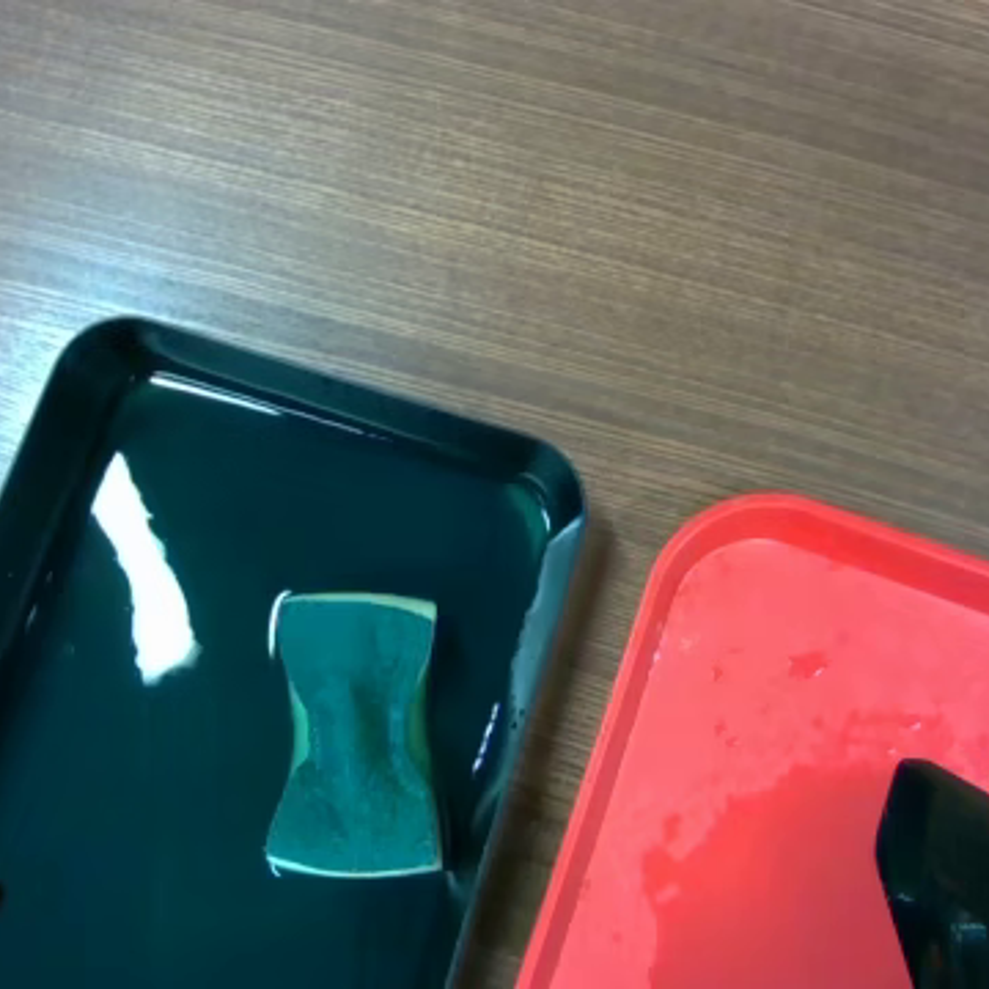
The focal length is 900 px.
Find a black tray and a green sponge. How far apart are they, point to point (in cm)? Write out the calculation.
Black tray: at (322, 484), depth: about 33.1 cm
Green sponge: at (355, 822), depth: about 27.8 cm
Offset in the image plane: about 10.8 cm
Depth offset = 33.1 - 27.8 = 5.3 cm
Straight-line distance = sqrt(offset in the image plane^2 + depth offset^2) = sqrt(10.8^2 + 5.3^2) = 12.0 cm
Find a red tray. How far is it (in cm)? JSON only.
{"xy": [842, 649], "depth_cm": 31.9}
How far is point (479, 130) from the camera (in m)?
0.367
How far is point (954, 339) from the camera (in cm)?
34.8
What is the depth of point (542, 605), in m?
0.321
